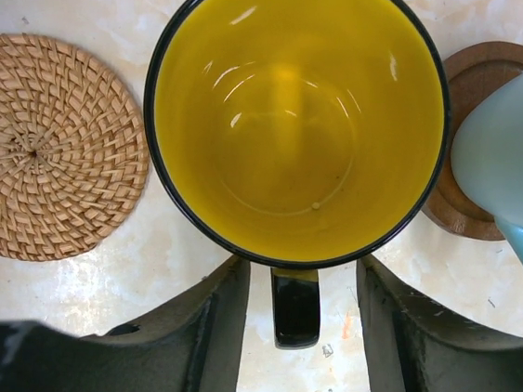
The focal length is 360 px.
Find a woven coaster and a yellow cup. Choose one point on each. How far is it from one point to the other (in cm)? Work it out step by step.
Woven coaster: pixel (75, 153), depth ~ 17.5 cm
Yellow cup: pixel (295, 107), depth ~ 16.8 cm
Difference across the image ~ 10.9 cm
Depth difference = 17.5 - 16.8 = 0.7 cm
Total distance = sqrt(difference across the image**2 + depth difference**2) = sqrt(10.9**2 + 0.7**2) = 10.9 cm
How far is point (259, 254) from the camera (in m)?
0.102
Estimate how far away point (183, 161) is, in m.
0.119
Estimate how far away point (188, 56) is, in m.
0.108
